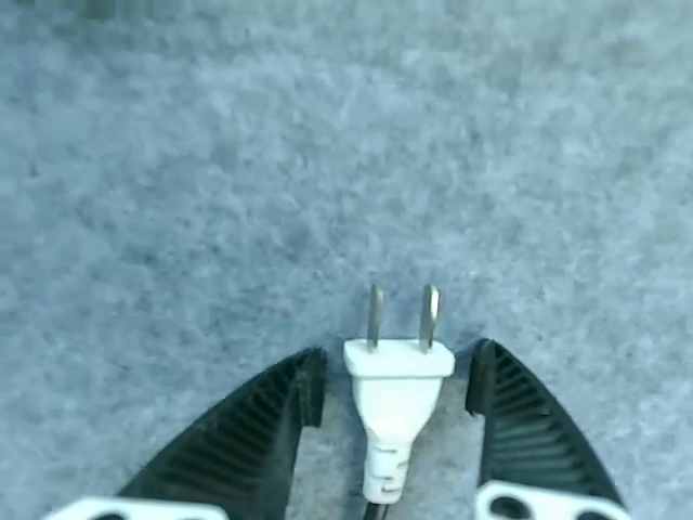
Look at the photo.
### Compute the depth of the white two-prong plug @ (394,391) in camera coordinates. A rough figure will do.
12 centimeters

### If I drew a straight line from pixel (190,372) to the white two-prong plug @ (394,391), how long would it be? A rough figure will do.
6 centimeters

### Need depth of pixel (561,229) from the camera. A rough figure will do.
13 centimeters

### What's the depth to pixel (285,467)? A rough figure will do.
10 centimeters

